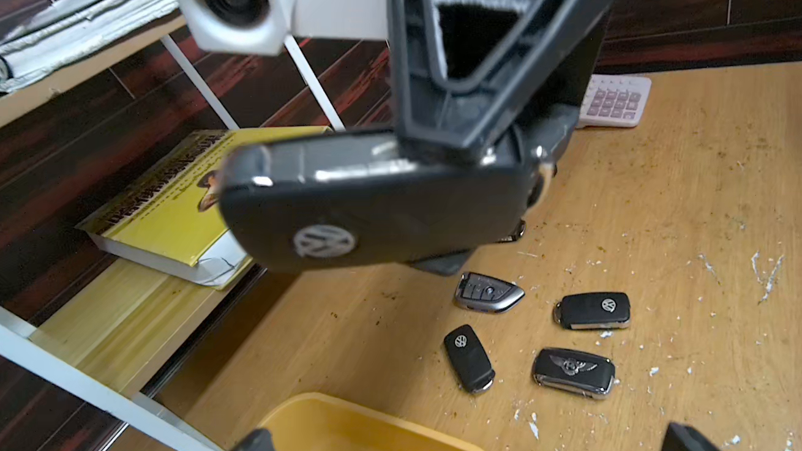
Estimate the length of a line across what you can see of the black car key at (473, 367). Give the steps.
Real size ~ 6.2 cm
Opposite edges: (454, 330), (484, 389)
Size in pixels = sqrt((484 - 454)**2 + (389 - 330)**2) = 66 px
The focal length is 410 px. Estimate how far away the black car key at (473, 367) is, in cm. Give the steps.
Depth = focal length * real size / size in pixels = 410 * 6.2 / 66 = 38.5 cm
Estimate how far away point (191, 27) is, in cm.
13.3
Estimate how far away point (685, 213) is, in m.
0.456
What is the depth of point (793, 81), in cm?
54.6
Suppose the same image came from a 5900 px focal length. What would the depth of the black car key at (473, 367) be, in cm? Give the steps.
Depth = focal length * real size / size in pixels = 5900 * 6.2 / 66 = 554.2 cm
